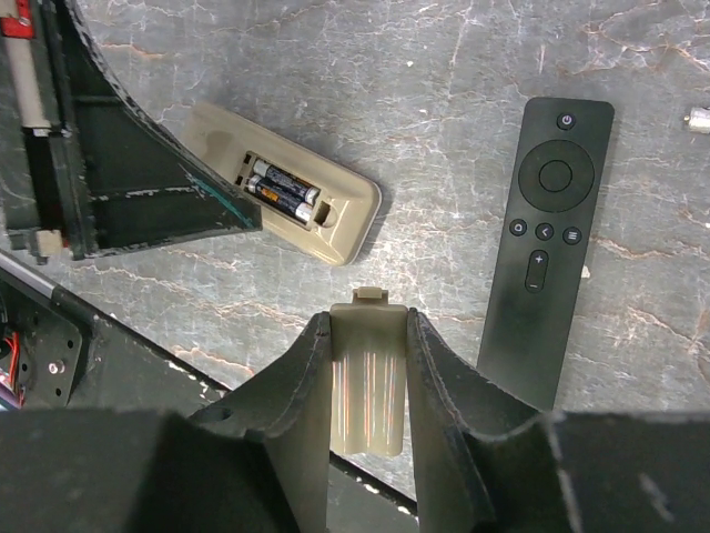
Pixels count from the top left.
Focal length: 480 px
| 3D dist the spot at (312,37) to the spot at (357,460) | 242 mm |
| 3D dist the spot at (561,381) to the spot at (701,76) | 148 mm |
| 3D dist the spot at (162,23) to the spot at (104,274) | 175 mm |
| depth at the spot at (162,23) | 315 mm |
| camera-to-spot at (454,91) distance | 240 mm |
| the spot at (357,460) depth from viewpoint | 275 mm |
